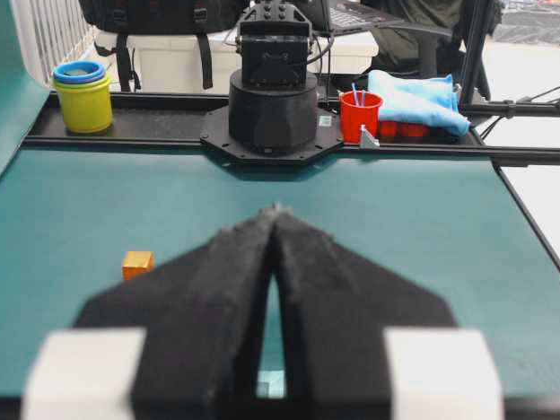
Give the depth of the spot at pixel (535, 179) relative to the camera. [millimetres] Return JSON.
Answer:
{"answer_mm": 804}
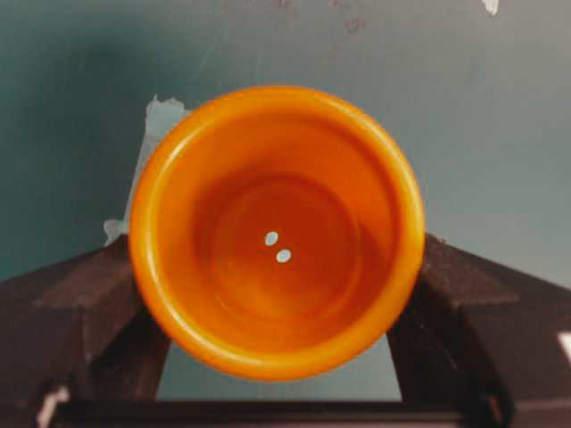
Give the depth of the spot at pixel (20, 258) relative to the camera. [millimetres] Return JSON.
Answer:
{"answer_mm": 205}
